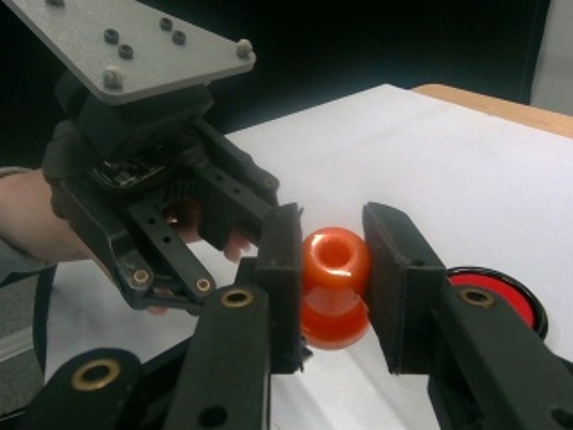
**Can you estimate how far the spot at pixel 133,104 is from the small orange stamp at 335,287?**
about 9.6 centimeters

**Using depth, how far is the spot at pixel 436,190 from the spot at pixel 110,151?**
about 28.7 centimeters

**Checking: how far is the small orange stamp at 335,287 from my camera right now?**
about 8.4 centimeters

